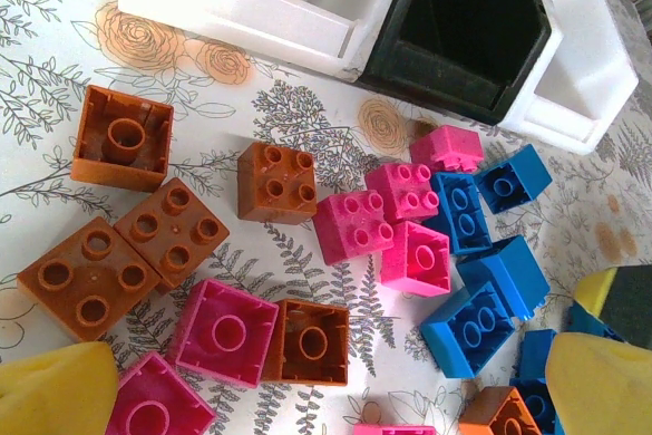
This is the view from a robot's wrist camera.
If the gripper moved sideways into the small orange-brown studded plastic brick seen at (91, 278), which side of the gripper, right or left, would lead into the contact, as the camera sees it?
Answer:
left
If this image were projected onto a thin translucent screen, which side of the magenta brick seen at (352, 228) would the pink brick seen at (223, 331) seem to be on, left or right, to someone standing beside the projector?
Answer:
left
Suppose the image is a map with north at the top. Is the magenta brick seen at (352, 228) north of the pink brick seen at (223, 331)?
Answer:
yes
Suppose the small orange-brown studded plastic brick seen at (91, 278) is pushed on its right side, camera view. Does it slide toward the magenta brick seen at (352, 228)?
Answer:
no
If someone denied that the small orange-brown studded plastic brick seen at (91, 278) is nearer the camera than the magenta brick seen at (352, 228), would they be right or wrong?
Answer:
wrong
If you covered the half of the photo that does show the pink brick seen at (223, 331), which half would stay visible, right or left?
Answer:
right
